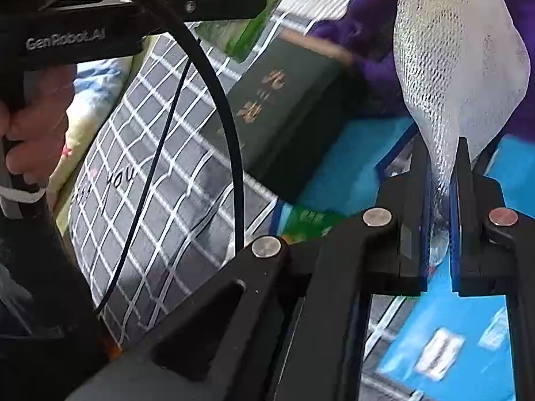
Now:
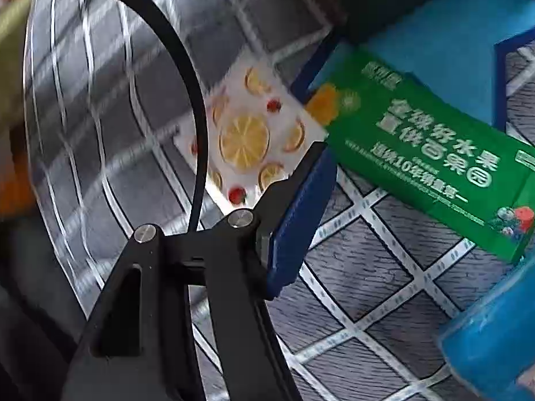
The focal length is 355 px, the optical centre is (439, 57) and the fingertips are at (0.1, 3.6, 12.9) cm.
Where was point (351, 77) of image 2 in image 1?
[296, 224]
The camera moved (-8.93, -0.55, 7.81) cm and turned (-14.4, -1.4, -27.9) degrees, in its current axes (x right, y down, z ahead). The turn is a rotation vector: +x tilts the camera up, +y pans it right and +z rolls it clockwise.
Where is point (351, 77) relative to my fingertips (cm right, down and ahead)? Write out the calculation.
Same point in image 1: (296, 224)
Lens distortion: too large to triangulate
Estimated depth ≈ 16.9 cm
Right of the camera = (x - centre x) · depth / focal length = (351 - 439) · 16.9 / 355 = -4.2 cm
Down from the camera = (y - centre y) · depth / focal length = (77 - 57) · 16.9 / 355 = 1.0 cm
From the fingertips = (right, down, depth) - fingertips = (-4.2, 1.0, 16.9) - (0.1, 3.6, 12.9) = (-4.3, -2.6, 4.0) cm
Between the fingers? no
